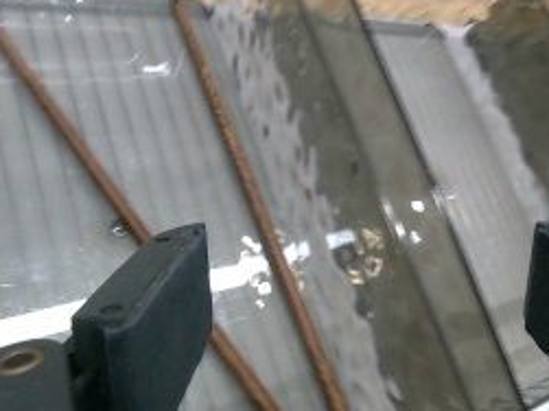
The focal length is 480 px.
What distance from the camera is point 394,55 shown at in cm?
32.2

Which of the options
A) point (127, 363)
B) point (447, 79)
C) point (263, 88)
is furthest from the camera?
point (447, 79)

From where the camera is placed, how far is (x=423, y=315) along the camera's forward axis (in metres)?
0.157

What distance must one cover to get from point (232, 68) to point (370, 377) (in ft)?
0.555

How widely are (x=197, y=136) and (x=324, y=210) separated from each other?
78 millimetres

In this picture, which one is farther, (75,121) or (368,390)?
(75,121)

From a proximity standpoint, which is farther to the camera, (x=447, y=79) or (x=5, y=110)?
(x=447, y=79)

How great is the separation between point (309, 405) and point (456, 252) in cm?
9.3

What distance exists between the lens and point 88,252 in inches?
7.82

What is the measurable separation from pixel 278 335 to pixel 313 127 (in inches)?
3.61

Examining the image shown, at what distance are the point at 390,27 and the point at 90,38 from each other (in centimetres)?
19.7

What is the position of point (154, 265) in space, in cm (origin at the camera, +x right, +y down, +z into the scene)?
(-2.0, 1.0, 8.3)

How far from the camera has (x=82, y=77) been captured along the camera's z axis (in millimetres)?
232

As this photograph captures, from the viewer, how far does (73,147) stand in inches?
8.43

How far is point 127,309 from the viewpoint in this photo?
6.9cm

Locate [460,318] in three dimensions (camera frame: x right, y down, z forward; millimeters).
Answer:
(69, 42, 169)

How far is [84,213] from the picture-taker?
0.205 meters

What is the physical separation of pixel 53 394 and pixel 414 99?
11.56 inches

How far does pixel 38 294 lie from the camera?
0.186 m

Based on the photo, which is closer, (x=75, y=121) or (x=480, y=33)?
(x=75, y=121)

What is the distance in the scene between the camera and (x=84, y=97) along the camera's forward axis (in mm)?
228

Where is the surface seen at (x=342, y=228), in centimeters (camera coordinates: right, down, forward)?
(2.8, 0.9, 19.1)

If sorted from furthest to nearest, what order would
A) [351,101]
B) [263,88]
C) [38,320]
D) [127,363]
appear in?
[263,88] → [351,101] → [38,320] → [127,363]
